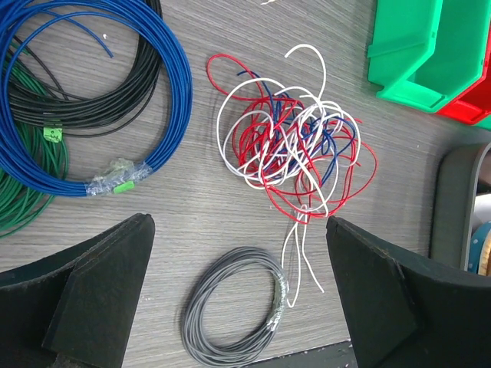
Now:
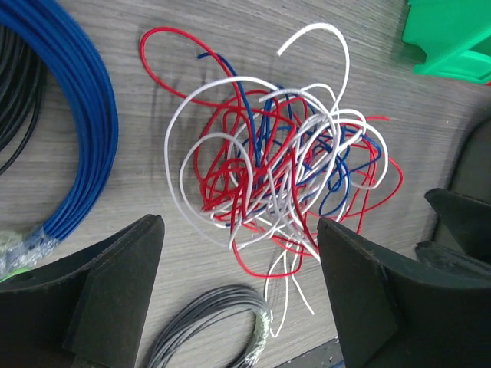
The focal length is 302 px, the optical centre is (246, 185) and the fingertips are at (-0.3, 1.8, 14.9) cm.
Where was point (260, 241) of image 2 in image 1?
[277, 214]
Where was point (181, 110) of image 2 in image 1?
[227, 101]
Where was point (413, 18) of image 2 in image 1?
[372, 65]
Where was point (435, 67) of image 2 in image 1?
[389, 92]
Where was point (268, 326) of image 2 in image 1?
[285, 293]
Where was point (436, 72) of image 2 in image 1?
[392, 96]
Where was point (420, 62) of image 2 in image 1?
[379, 90]
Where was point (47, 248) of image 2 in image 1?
[146, 173]
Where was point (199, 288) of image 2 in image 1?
[231, 243]
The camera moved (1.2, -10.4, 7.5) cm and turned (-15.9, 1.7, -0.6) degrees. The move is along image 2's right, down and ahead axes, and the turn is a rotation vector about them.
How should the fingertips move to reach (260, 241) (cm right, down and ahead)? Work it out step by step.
In image 1: (277, 214)
Lens distortion: small
Without the rotation = (277, 214) rotated by (15.9, -1.7, 0.6) degrees = (268, 130)
Disparity in y = 130 - 241 = -111 px
Pixels from centre = 130 - 185 = -55 px
Depth = (focal length * move down - pixels from centre * move ahead) / disparity = (302 * (-10.4) - (-55) * 7.5) / (-111) = (-3140.8 - (-412.5)) / (-111) = -2728.3 / (-111) = 24.6 cm
Right of the camera = (x - centre x) * depth / focal length = (260 - 246) * 24.6 / 302 = 1.1 cm
Down from the camera = (y - centre y) * depth / focal length = (241 - 185) * 24.6 / 302 = 4.6 cm
Offset = (right, down, depth) - fingertips = (1.1, 4.6, 24.6) - (-0.3, 1.8, 14.9) = (1.4, 2.8, 9.7) cm
Between the fingers? no
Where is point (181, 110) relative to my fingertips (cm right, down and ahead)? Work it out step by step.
In image 1: (227, 101)
Lens distortion: small
Without the rotation = (227, 101) rotated by (15.9, -1.7, 0.6) degrees = (216, 0)
Disparity in y = 0 - 110 = -110 px
Pixels from centre = 0 - 185 = -185 px
Depth = (focal length * move down - pixels from centre * move ahead) / disparity = (302 * (-10.4) - (-185) * 7.5) / (-110) = (-3140.8 - (-1387.5)) / (-110) = -1753.3 / (-110) = 15.9 cm
Right of the camera = (x - centre x) * depth / focal length = (181 - 246) * 15.9 / 302 = -3.4 cm
Down from the camera = (y - centre y) * depth / focal length = (110 - 185) * 15.9 / 302 = -3.9 cm
Offset = (right, down, depth) - fingertips = (-3.4, -3.9, 15.9) - (-0.3, 1.8, 14.9) = (-3.1, -5.7, 1.0) cm
Between the fingers? no
